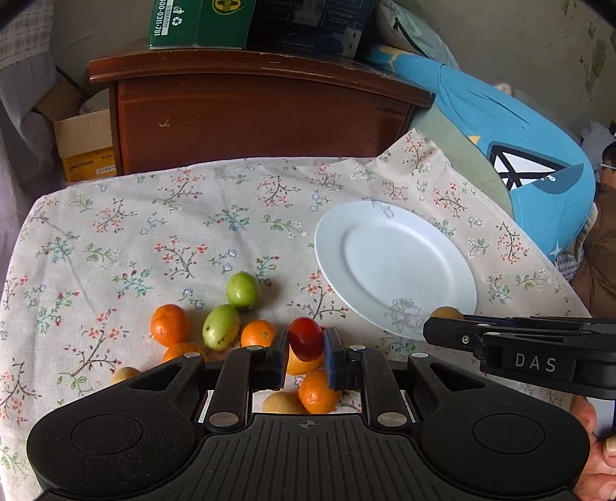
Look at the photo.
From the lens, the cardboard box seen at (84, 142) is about thirty-four centimetres away.
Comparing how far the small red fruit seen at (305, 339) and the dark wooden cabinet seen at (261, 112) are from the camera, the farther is the dark wooden cabinet.
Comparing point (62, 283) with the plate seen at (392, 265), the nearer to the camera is point (62, 283).
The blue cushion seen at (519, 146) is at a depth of twenty-seven centimetres.
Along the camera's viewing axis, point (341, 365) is ten centimetres out.
